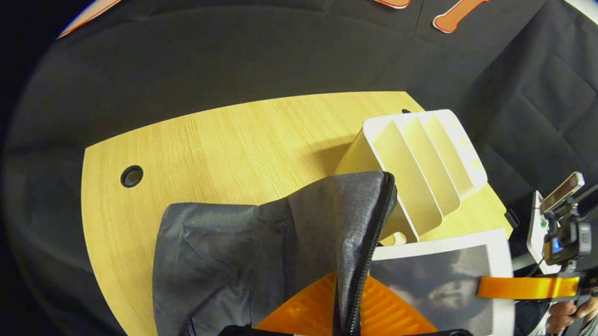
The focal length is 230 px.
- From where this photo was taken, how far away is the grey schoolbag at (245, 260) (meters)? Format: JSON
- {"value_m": 0.328}
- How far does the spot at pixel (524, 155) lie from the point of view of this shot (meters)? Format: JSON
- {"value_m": 0.769}
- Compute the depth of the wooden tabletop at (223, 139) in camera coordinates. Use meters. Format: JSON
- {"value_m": 0.513}
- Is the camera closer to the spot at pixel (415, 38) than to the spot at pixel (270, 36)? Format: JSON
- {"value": false}
